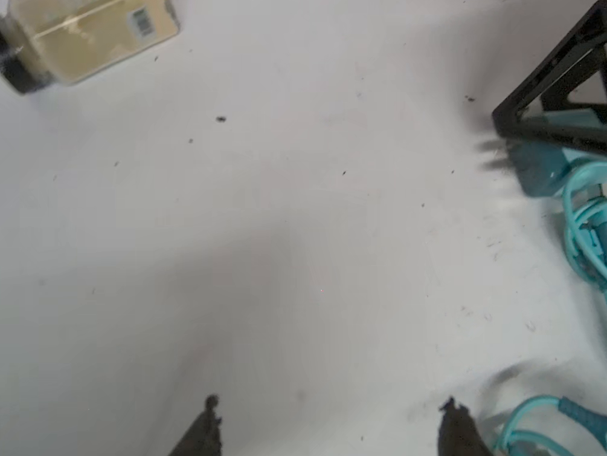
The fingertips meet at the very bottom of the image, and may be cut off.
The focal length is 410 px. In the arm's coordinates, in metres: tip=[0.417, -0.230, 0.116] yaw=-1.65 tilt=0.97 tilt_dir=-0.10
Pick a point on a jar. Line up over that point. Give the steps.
Jar: pixel (87, 22)
Spot straight below the gripper: (318, 434)
Gap right in the image ≈ -0.137 m
Gap up in the image ≈ 0.201 m
Image right, in the arm's axes = (cos(yaw), sin(yaw)) = (cos(-1.65), sin(-1.65)) = (-0.079, -0.997)
Image up, in the arm's axes = (-sin(yaw), cos(yaw)) = (0.997, -0.079)
Move = gap right × image right + gap up × image up = -0.137 × (-0.079, -0.997) + 0.201 × (0.997, -0.079) = (0.211, 0.121) m
Target = tip + move = (0.417, -0.230) + (0.211, 0.121) = (0.628, -0.109) m
Length of the move = √(0.211² + 0.121²) = 0.243 m
Lined up before moving (within 0.02 m)? 0.243 ≥ 0.02, so no
